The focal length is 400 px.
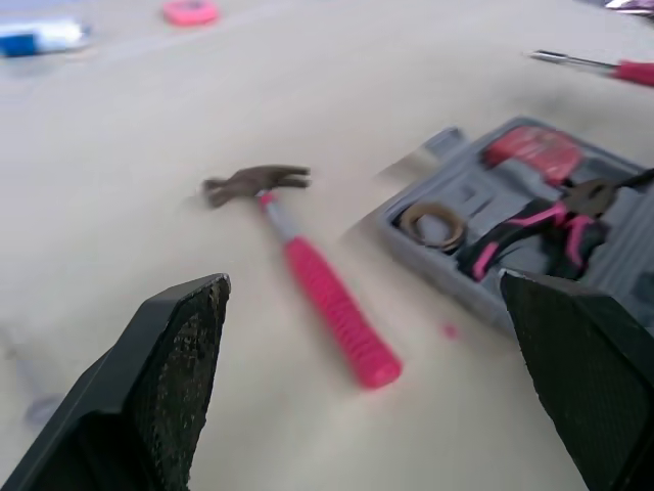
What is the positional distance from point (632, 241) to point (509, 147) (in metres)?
0.11

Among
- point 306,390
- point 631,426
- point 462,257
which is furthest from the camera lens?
point 462,257

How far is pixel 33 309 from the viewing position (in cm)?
21.9

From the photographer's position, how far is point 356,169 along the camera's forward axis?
0.32 metres

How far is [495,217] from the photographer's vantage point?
270 mm

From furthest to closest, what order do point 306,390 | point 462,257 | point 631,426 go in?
point 462,257 > point 306,390 > point 631,426

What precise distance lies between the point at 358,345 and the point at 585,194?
20.3 cm

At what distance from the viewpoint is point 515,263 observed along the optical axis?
0.24m

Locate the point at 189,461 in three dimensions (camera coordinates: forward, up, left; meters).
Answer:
(0.075, -0.040, 0.026)

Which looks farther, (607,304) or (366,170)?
(366,170)

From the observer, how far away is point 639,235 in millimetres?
254

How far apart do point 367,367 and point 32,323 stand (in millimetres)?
179

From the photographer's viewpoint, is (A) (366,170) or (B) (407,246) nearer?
(B) (407,246)

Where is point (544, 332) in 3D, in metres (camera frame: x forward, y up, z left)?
(0.084, -0.018, -0.045)

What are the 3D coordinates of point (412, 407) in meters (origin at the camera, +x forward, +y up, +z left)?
(0.190, -0.076, -0.039)

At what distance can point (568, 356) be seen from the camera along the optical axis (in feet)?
0.25

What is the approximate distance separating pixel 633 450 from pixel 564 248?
0.21 m

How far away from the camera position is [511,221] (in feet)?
0.84

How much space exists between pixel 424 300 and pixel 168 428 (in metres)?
0.19

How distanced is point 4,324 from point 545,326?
0.833ft

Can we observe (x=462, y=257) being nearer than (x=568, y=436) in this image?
No

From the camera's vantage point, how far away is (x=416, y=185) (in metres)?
0.28

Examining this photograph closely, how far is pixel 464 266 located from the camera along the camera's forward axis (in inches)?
9.04
